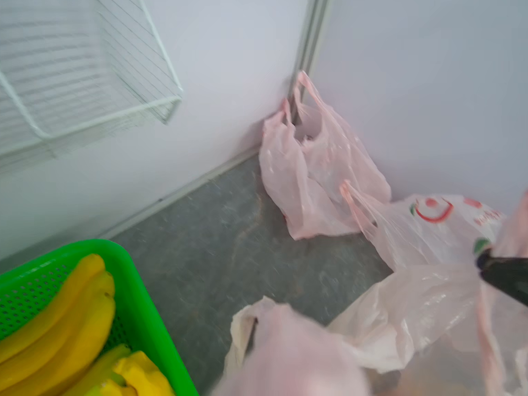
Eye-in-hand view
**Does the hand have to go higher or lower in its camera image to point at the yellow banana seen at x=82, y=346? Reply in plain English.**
In my own camera frame, to point at the yellow banana seen at x=82, y=346 I have to go down.

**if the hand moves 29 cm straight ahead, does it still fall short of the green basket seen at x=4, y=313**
No

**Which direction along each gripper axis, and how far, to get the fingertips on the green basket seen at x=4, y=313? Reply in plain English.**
The fingertips will meet the green basket seen at x=4, y=313 after a gripper-frame move of 33.5 cm to the left, 17.9 cm down and 13.2 cm forward.

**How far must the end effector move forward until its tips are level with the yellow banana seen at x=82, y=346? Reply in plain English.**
Ignoring sideways offset, the yellow banana seen at x=82, y=346 is ahead of the fingertips along the gripper's pointing direction by 9.3 cm.

